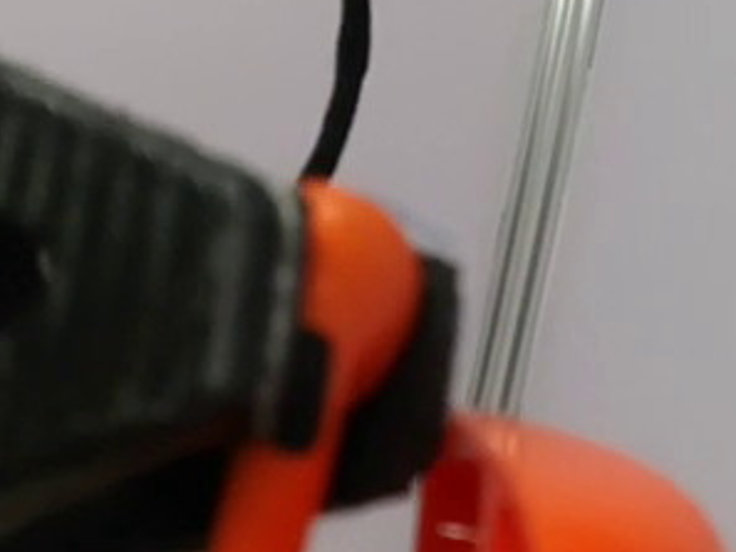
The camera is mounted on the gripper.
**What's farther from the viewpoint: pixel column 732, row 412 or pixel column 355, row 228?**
pixel column 732, row 412

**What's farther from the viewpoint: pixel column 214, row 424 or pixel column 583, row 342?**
pixel column 583, row 342

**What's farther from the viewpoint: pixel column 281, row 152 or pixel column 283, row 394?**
pixel column 281, row 152

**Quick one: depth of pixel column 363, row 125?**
89.8 cm

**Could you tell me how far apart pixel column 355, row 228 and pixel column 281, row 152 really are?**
79.7 cm

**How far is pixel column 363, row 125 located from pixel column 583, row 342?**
23.2 cm

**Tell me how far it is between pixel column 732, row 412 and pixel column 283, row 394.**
79.1 cm

